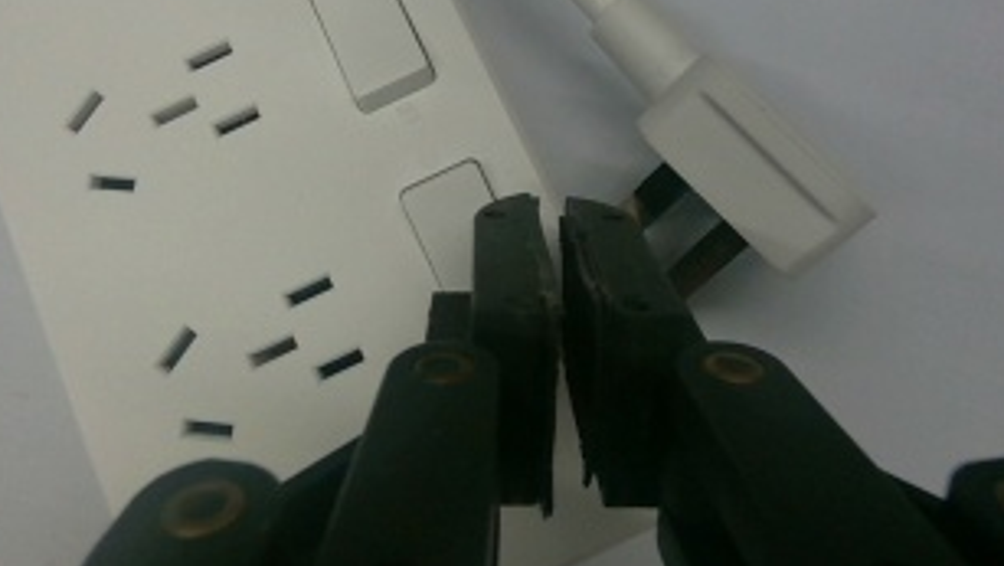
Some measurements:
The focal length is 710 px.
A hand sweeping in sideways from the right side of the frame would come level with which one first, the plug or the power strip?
the plug
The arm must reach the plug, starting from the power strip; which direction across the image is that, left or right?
right
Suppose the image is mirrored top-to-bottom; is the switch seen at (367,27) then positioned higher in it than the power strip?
no
